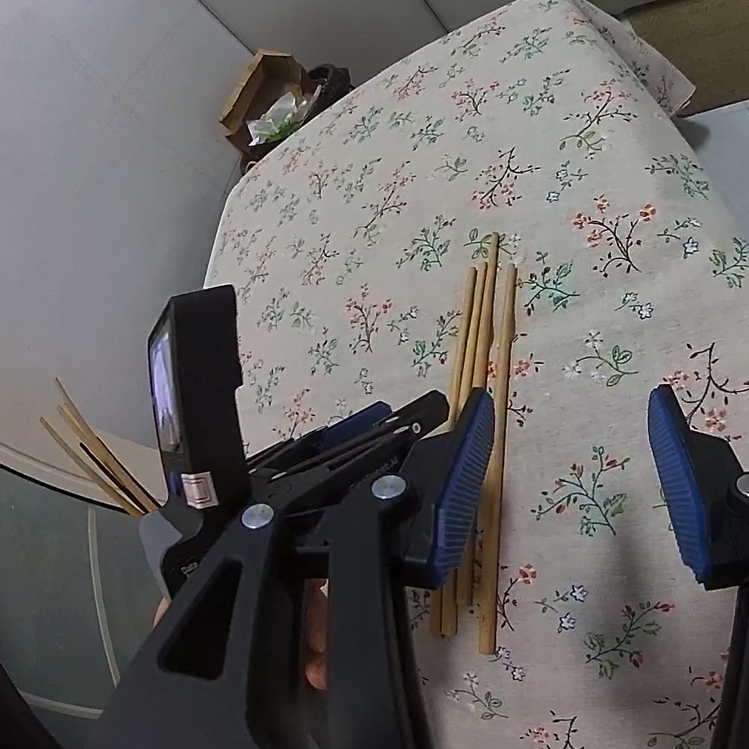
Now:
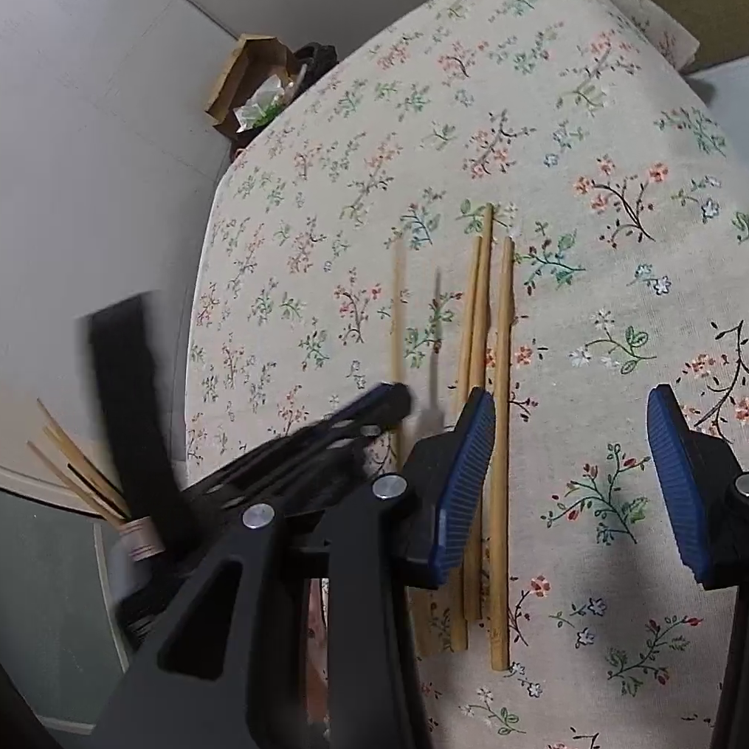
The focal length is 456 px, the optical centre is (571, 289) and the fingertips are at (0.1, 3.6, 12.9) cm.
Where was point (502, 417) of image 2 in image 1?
[500, 422]
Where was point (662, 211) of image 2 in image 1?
[648, 247]
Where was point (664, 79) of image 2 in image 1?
[657, 126]
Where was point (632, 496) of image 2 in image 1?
[613, 493]
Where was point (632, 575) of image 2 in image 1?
[610, 564]
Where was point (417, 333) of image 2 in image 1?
[424, 346]
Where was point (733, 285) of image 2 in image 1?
[707, 313]
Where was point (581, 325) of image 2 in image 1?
[574, 343]
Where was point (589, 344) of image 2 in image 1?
[579, 360]
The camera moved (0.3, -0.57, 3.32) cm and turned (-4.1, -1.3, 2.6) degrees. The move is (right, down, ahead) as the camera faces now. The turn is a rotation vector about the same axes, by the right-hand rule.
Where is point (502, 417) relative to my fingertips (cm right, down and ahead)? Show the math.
Match in image 1: (500, 422)
Lens distortion: small
Without the rotation = (500, 422) rotated by (4.1, 1.3, -2.6) degrees = (517, 390)
Disparity in y = 390 - 417 = -27 px
Pixels from centre = 390 - 289 = 101 px
Depth = (focal length × move down - pixels from centre × move ahead) / disparity = (456 × (-0.57) - 101 × 3.32) / (-27) = (-259.92 - 335.32) / (-27) = -595.24 / (-27) = 22.0 cm
Right of the camera ≈ -3.5 cm
Down from the camera ≈ 6.4 cm
Offset = (right, down, depth) - fingertips = (-3.5, 6.4, 22.0) - (0.1, 3.6, 12.9) = (-3.6, 2.8, 9.1) cm
Between the fingers? no
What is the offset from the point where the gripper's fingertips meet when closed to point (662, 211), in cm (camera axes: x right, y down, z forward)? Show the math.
Match in image 1: (648, 247)
Lens distortion: small
Without the rotation = (648, 247) rotated by (4.1, 1.3, -2.6) degrees = (657, 210)
Disparity in x = 657 - 662 = -5 px, too small to triangulate
Depth by eye ≈ 22.8 cm
Right of the camera = (x - centre x) × depth / focal length = (662 - 571) × 22.8 / 456 = 4.6 cm
Down from the camera = (y - centre y) × depth / focal length = (211 - 289) × 22.8 / 456 = -3.9 cm
Offset = (right, down, depth) - fingertips = (4.6, -3.9, 22.8) - (0.1, 3.6, 12.9) = (4.5, -7.5, 9.9) cm
Between the fingers? no
